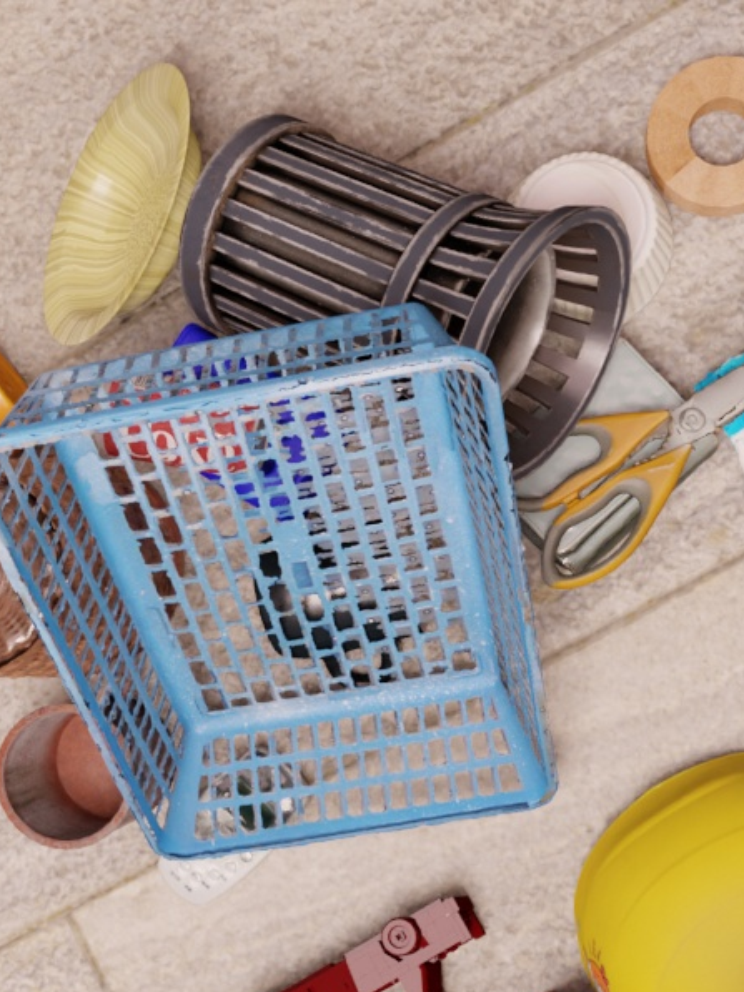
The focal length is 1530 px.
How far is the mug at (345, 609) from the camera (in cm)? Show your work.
Edges: (349, 526), (349, 687)
Real span: about 10.3 cm
Span in the image = 687 - 526 = 161 px
Distance = focal length * real span / span in the image = 1530 * 10.3 / 161 = 97.9 cm
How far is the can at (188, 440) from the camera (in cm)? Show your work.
Edges: (99, 434), (251, 433)
Real span: about 9.1 cm
Span in the image = sqrt((251 - 99)^2 + (434 - 433)^2) = 152 px
Distance = focal length * real span / span in the image = 1530 * 9.1 / 152 = 91.6 cm
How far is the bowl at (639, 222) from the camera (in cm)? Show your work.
Edges: (533, 170), (655, 295)
Real span: about 10.9 cm
Span in the image = sqrt((655 - 533)^2 + (295 - 170)^2) = 175 px
Distance = focal length * real span / span in the image = 1530 * 10.9 / 175 = 95.3 cm
